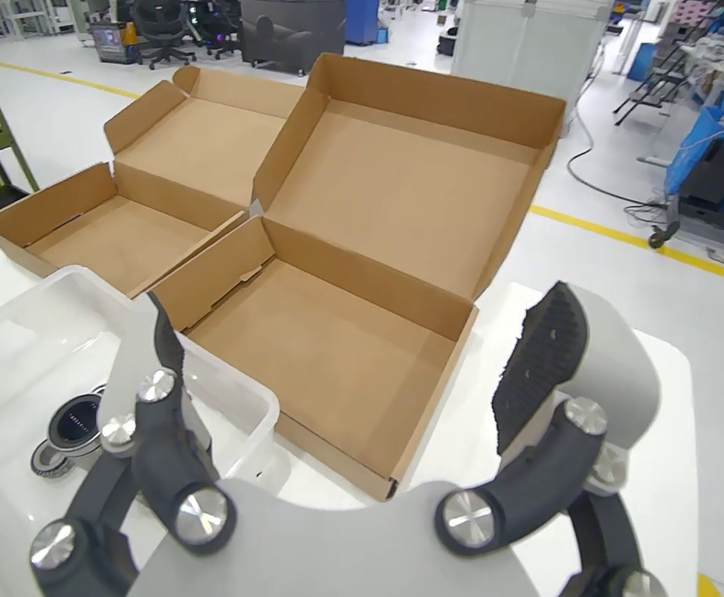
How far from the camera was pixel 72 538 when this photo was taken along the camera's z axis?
0.065 metres

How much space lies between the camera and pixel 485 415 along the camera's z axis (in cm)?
38.4

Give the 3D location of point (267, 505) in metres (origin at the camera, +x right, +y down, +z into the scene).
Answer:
(-0.017, 0.036, 0.062)

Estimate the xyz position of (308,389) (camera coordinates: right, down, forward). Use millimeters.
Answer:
(-61, 99, 391)

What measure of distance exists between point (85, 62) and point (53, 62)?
36.4 centimetres

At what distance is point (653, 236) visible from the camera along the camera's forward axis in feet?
5.299

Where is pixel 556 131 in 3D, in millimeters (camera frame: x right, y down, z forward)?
(204, -175, 361)

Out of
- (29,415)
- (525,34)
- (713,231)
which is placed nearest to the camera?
(29,415)

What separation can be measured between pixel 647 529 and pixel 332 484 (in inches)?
11.31

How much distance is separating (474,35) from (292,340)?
291.1cm

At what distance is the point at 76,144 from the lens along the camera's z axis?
6.445ft

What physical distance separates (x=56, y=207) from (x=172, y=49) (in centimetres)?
375.1

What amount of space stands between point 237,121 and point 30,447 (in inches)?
21.50

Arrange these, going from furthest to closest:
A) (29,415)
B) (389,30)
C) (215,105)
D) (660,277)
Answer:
(389,30) → (660,277) → (215,105) → (29,415)

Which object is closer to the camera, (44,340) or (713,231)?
(44,340)

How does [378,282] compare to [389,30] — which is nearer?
[378,282]

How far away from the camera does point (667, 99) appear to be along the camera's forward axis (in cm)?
326.6

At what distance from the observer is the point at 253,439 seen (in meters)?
0.270

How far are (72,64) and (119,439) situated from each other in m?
4.728

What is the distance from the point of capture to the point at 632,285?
1437mm

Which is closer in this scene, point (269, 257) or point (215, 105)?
point (269, 257)

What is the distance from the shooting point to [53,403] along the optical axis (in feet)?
1.186

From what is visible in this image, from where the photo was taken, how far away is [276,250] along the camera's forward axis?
0.507 m
